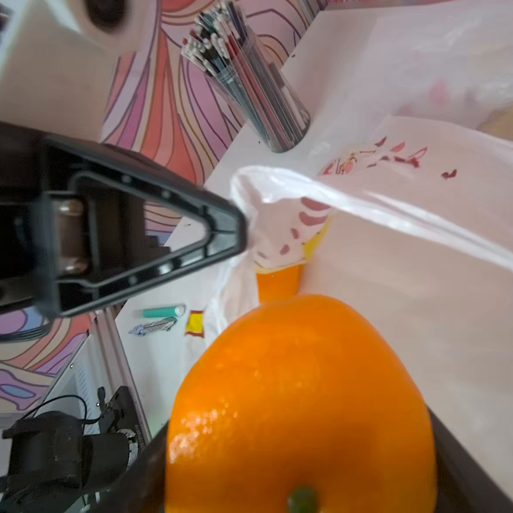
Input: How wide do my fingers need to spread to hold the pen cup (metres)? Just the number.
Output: 0.078
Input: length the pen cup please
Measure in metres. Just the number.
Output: 0.144
